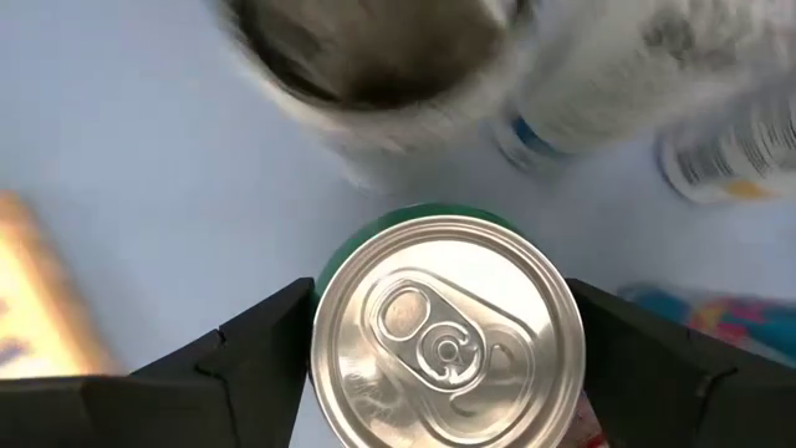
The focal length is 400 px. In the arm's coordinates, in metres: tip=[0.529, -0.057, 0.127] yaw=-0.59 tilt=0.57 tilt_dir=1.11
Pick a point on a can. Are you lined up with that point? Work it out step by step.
Can: pixel (449, 350)
Spot straight below the gripper: (439, 297)
Gap right in the image: about 0.002 m
Gap up in the image: about -0.012 m
Image right, in the arm's axes = (cos(yaw), sin(yaw)) = (cos(-0.59), sin(-0.59)) = (0.831, -0.556)
Image up, in the arm's axes = (-sin(yaw), cos(yaw)) = (0.556, 0.831)
Move = gap right * image right + gap up * image up = 0.002 * (0.831, -0.556) + (-0.012) * (0.556, 0.831) = (-0.005, -0.011) m
Target = tip + move = (0.529, -0.057) + (-0.005, -0.011) = (0.524, -0.068) m
Distance to move = sqrt((-0.005)^2 + (-0.011)^2) = 0.012 m
Lined up (within 0.02 m)? 0.012 < 0.02, so yes
